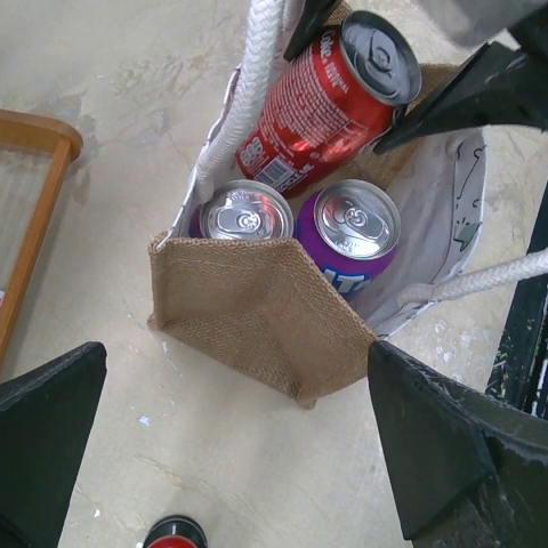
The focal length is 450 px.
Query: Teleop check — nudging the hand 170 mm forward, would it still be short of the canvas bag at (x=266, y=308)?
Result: No
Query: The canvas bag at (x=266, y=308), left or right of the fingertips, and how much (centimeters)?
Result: Looks like 1.3 cm right.
